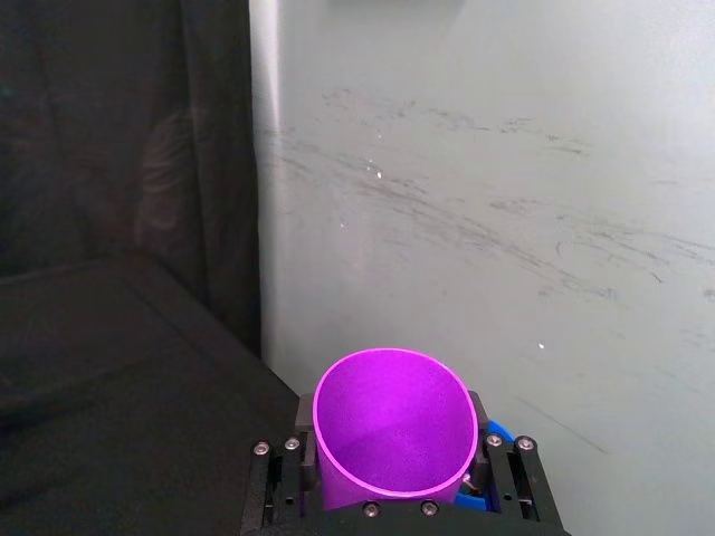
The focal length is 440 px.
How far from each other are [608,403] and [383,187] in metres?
0.42

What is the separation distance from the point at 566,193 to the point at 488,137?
0.12 metres

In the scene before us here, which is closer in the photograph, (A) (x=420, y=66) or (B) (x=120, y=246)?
(A) (x=420, y=66)

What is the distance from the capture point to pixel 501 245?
55.5 centimetres

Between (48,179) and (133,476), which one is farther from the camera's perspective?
(48,179)

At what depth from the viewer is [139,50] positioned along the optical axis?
0.67m

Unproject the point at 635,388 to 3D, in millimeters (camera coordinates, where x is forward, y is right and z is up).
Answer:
(468, 299, -128)

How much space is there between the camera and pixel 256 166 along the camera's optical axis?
0.89 meters

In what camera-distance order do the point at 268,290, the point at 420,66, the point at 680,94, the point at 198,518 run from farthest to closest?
1. the point at 268,290
2. the point at 420,66
3. the point at 680,94
4. the point at 198,518

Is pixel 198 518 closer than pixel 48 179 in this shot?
Yes

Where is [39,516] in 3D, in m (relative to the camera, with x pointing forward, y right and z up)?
(0.346, -0.251, -0.196)

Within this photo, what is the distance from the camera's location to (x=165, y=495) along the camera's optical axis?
371mm

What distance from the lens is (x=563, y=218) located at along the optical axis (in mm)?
485

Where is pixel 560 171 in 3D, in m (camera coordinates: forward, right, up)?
(0.476, 0.221, 0.106)

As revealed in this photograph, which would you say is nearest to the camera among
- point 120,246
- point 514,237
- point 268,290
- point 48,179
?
point 514,237

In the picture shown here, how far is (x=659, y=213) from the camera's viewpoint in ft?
1.36

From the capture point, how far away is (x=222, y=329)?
0.60 m

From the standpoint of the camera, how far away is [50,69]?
62.5 centimetres

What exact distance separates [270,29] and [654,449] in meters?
0.87

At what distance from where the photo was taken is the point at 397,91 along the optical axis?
628 millimetres

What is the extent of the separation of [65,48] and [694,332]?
85.2 cm

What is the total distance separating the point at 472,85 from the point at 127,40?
513mm

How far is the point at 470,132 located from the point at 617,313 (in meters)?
0.27
